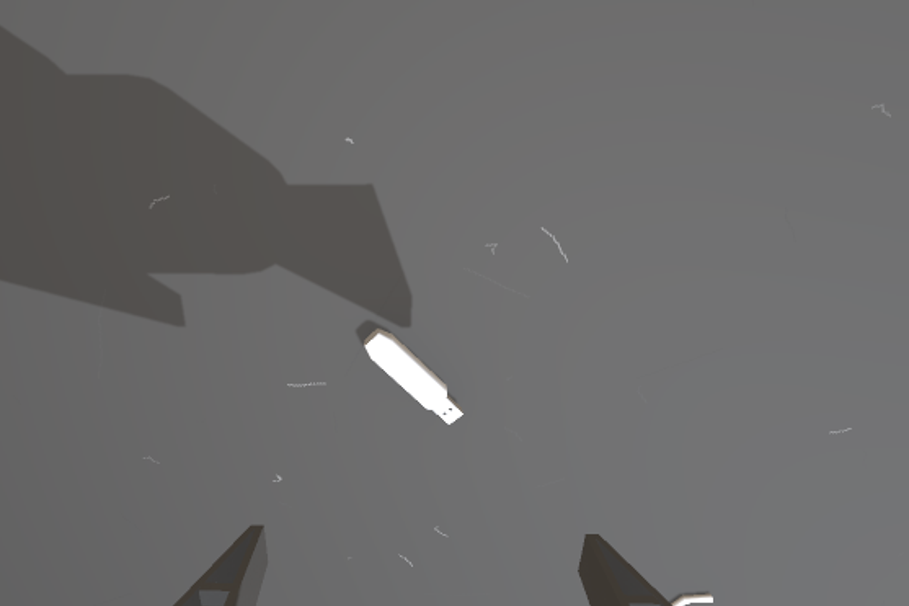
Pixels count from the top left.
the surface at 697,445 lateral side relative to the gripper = right
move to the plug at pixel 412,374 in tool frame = 0.2 cm left, 1.0 cm up, 7.4 cm forward
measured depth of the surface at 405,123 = 16.3 cm
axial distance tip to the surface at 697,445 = 8.8 cm
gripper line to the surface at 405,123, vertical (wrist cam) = 10.6 cm up
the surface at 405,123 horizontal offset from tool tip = 0.5 cm left
